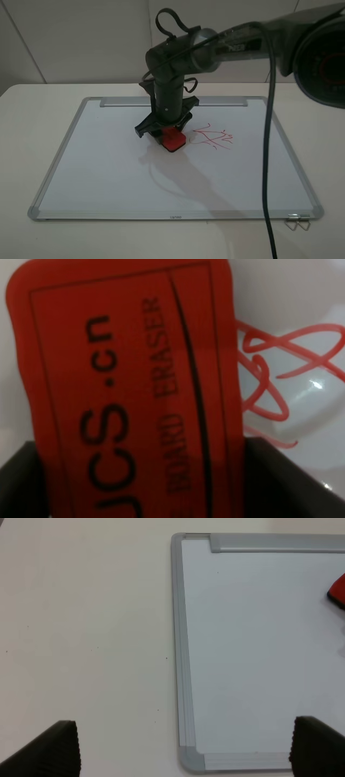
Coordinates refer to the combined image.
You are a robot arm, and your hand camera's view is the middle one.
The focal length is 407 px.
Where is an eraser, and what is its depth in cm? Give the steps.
Pixel: (124, 377)
Endpoints: (26, 393), (237, 375)
Apparent size = sqrt((237 - 26)^2 + (393 - 375)^2) = 212 px
True size ≈ 5.5 cm
Distance from the camera = focal length * true size / apparent size = 407 * 5.5 / 212 = 10.6 cm
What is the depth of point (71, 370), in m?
0.104
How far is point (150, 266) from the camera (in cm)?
10.4
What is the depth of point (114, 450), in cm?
10.7
